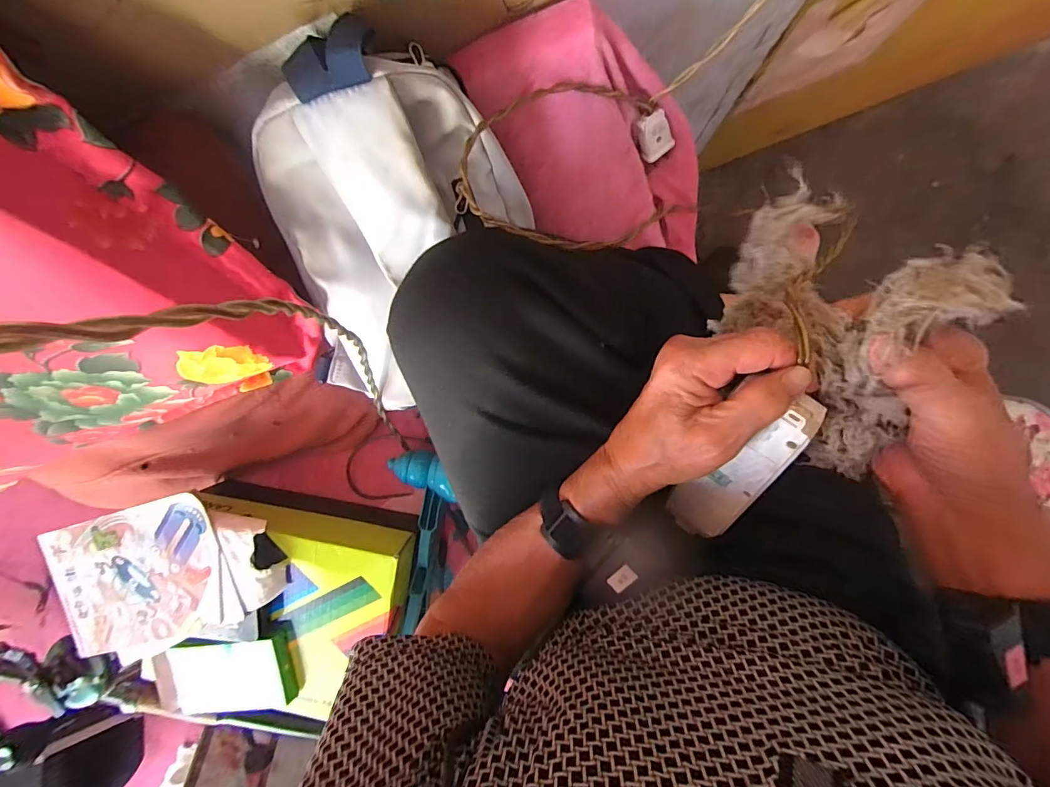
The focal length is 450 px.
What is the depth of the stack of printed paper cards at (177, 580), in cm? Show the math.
Endpoints: (58, 600), (266, 526)
True size ≈ 22.6 cm
Size in pixels = √((266 − 58)² + (600 − 526)²) = 221 px
Distance from the camera = focal length × true size ÷ size in pixels = 450 × 22.6 ÷ 221 = 46.0 cm
